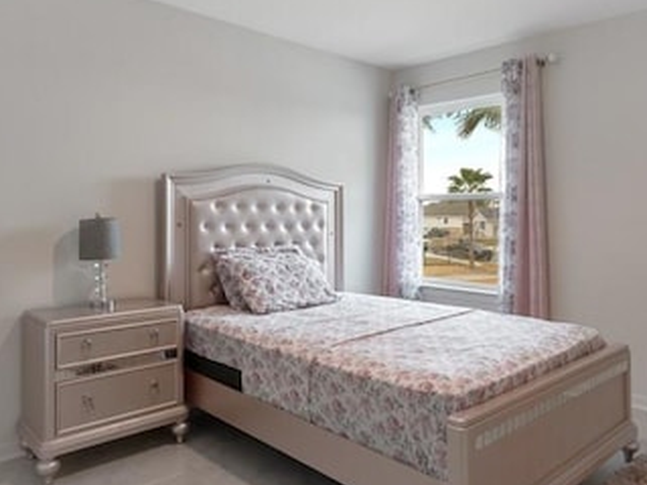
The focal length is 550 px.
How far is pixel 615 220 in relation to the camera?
3471 mm

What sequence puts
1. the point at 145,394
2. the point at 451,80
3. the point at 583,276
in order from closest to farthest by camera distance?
1. the point at 145,394
2. the point at 583,276
3. the point at 451,80

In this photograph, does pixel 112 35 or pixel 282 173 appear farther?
pixel 282 173

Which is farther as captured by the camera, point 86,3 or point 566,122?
point 566,122

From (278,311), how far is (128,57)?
1695mm

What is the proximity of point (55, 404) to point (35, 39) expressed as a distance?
1804mm

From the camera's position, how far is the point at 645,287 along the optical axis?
3374mm

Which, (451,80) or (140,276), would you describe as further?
(451,80)

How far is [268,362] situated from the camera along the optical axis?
2563mm

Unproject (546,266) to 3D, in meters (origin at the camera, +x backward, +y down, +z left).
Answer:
(-3.73, 0.16, -1.52)

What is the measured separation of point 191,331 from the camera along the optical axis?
3068 millimetres

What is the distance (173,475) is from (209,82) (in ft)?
7.53

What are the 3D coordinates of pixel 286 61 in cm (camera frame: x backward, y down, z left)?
(-399, -133, 26)

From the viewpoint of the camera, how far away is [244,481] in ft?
8.51

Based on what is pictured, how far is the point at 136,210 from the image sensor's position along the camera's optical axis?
324 centimetres

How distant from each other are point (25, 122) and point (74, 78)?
1.16 ft

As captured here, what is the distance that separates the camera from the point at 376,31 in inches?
148

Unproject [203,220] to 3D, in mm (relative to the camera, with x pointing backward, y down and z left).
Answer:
(-3457, -149, 739)

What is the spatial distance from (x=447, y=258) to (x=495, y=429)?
282 cm

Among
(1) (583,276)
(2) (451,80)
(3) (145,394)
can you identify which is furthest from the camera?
(2) (451,80)

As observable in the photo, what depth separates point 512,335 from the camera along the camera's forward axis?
8.37 feet

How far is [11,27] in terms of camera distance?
9.00ft

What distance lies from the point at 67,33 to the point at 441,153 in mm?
2924
